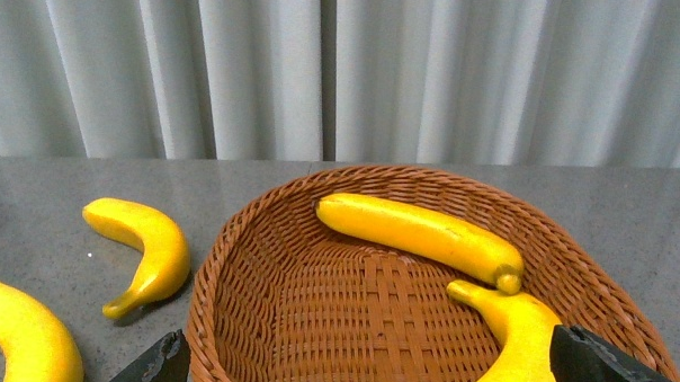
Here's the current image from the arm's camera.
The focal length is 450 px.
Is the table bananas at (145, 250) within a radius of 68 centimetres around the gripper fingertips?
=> yes
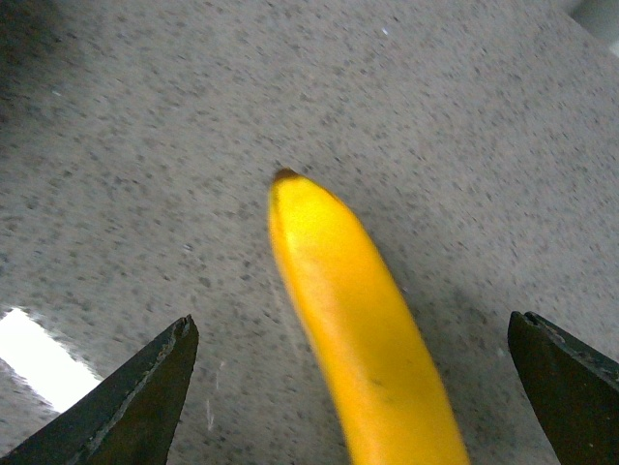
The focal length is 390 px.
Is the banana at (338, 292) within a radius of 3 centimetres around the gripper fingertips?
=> yes
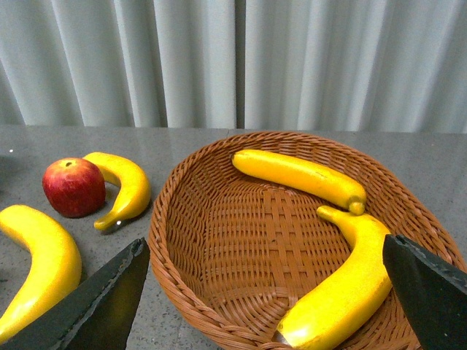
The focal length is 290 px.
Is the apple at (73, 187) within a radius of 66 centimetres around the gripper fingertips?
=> yes
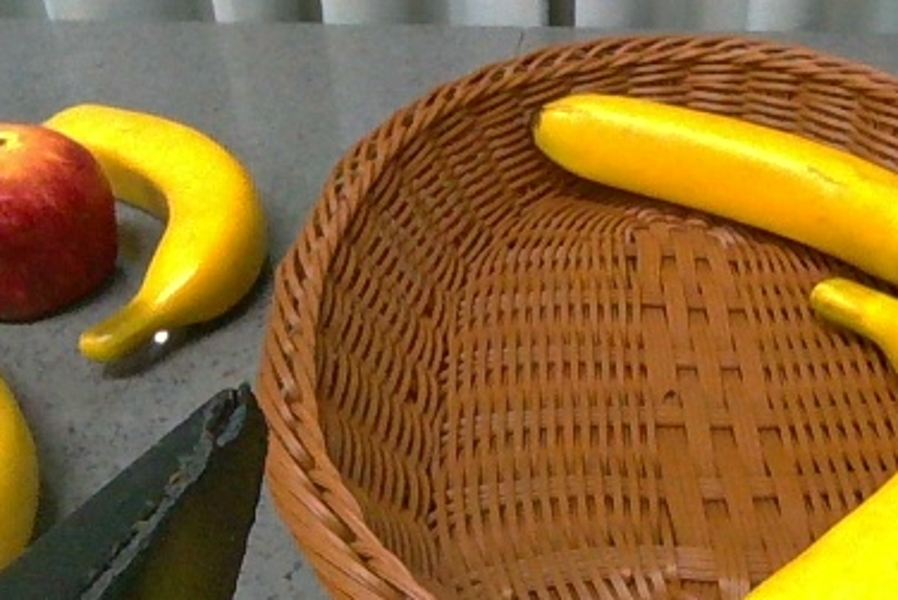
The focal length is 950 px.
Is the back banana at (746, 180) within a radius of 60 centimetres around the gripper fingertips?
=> yes
